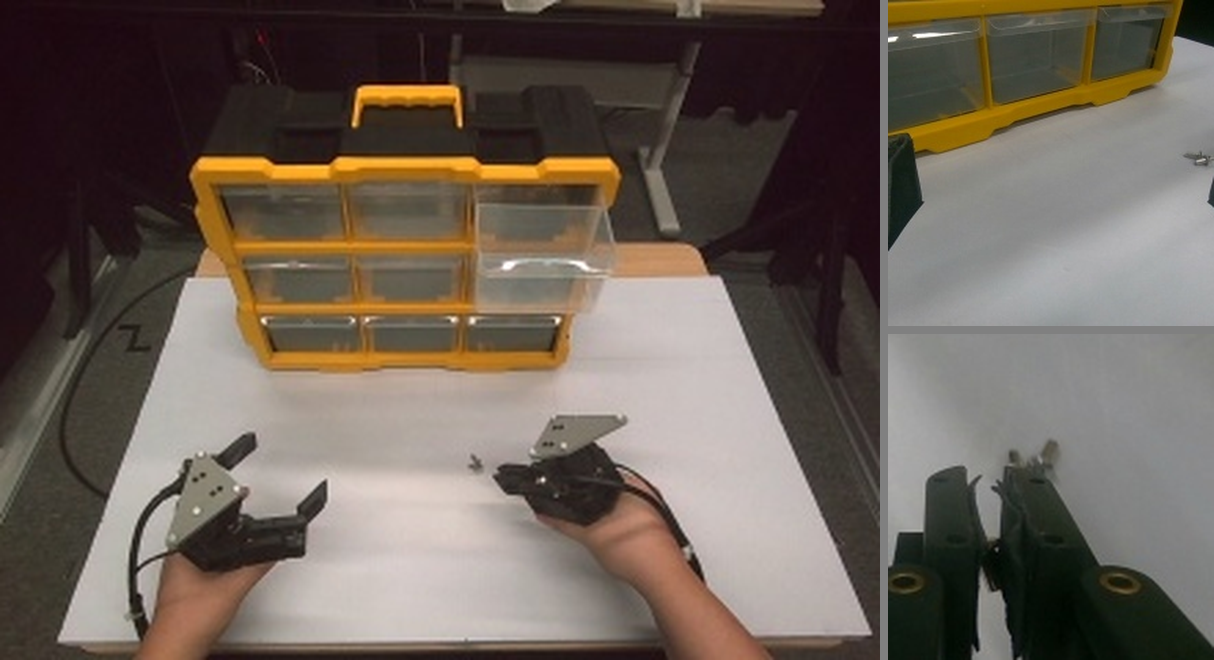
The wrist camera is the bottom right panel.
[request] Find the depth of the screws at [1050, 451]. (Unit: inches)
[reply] Approximately 6.5 inches.
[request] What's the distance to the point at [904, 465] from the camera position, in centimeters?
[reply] Approximately 15.3 centimeters.
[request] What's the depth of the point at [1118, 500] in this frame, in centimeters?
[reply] Approximately 16.0 centimeters.
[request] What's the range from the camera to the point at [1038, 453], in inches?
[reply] Approximately 6.5 inches.
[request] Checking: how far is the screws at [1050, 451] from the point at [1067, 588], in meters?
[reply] Approximately 0.090 meters.
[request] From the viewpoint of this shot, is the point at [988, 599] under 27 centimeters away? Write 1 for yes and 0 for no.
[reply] 1
